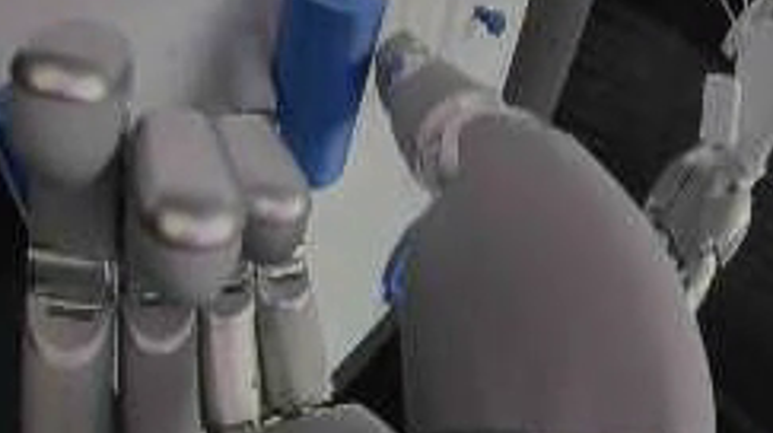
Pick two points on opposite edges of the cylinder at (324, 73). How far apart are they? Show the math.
True span ~ 2.9 cm
Edge pixels: (273, 60), (362, 83)
Apparent span = sqrt((362 - 273)**2 + (83 - 60)**2) = 92 px
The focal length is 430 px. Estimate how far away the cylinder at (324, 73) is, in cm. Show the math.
Depth = focal length * true span / apparent span = 430 * 2.9 / 92 = 13.6 cm
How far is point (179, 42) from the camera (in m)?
0.124
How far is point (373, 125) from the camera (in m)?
0.229
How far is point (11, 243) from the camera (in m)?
0.108
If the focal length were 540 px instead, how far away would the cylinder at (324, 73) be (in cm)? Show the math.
Depth = focal length * true span / apparent span = 540 * 2.9 / 92 = 17.0 cm
